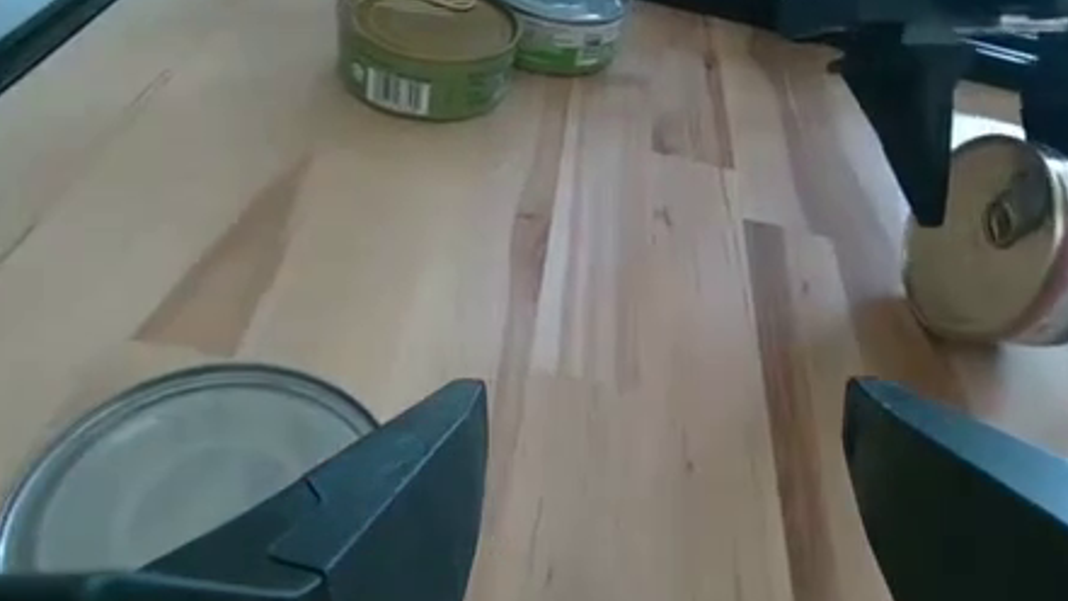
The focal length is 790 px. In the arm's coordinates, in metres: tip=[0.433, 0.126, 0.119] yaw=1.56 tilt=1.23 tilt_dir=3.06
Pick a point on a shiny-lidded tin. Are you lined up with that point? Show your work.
Shiny-lidded tin: at (1015, 275)
Going straight down, the gripper lands: below the picture
Gap right in the picture ≈ 0.163 m
Gap up in the picture ≈ 0.156 m
Picture right, in the arm's axes = (cos(yaw), sin(yaw)) = (cos(1.56), sin(1.56)) = (0.011, 1.000)
Picture up, in the arm's axes = (-sin(yaw), cos(yaw)) = (-1.000, 0.011)
Move = gap right × picture right + gap up × picture up = 0.163 × (0.011, 1.000) + 0.156 × (-1.000, 0.011) = (-0.154, 0.165) m
Target = tip + move = (0.433, 0.126) + (-0.154, 0.165) = (0.279, 0.291) m
Length of the move = √((-0.154)² + 0.165²) = 0.226 m
Lined up (within 0.02 m)? 0.226 ≥ 0.02, so no
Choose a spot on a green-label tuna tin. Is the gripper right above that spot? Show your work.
Green-label tuna tin: at (429, 32)
Going straight down, the gripper lands: below the picture
Gap right in the picture ≈ -0.078 m
Gap up in the picture ≈ 0.280 m
Picture right, in the arm's axes = (cos(yaw), sin(yaw)) = (cos(1.56), sin(1.56)) = (0.011, 1.000)
Picture up, in the arm's axes = (-sin(yaw), cos(yaw)) = (-1.000, 0.011)
Move = gap right × picture right + gap up × picture up = -0.078 × (0.011, 1.000) + 0.280 × (-1.000, 0.011) = (-0.281, -0.075) m
Target = tip + move = (0.433, 0.126) + (-0.281, -0.075) = (0.152, 0.051) m
Length of the move = √((-0.281)² + (-0.075)²) = 0.291 m
Lined up (within 0.02 m)? 0.291 ≥ 0.02, so no
